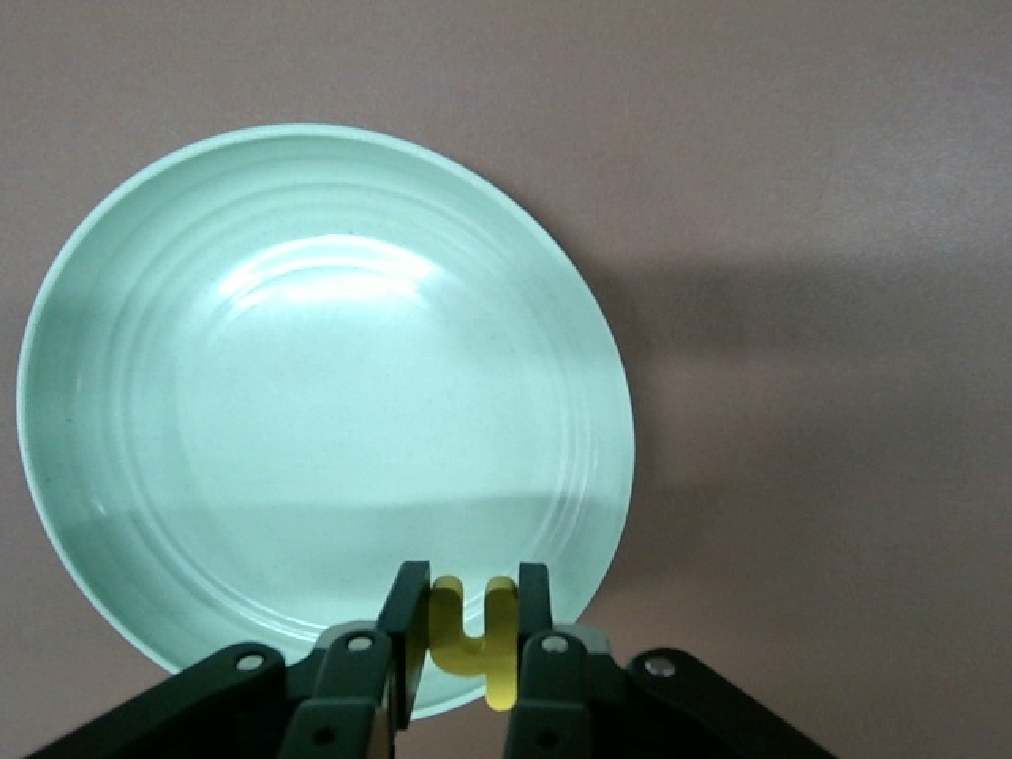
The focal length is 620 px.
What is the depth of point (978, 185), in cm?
19.4
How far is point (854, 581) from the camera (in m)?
0.223
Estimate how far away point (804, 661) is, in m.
0.231
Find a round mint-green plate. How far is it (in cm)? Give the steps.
Position in the image: (318, 367)
Endpoints: (20, 431), (615, 345)
Span in pixels = √((615 − 20)² + (431 − 345)²) = 601 px
Actual span ≈ 19.4 cm
Depth = focal length × actual span ÷ span in pixels = 620 × 19.4 ÷ 601 = 20.0 cm
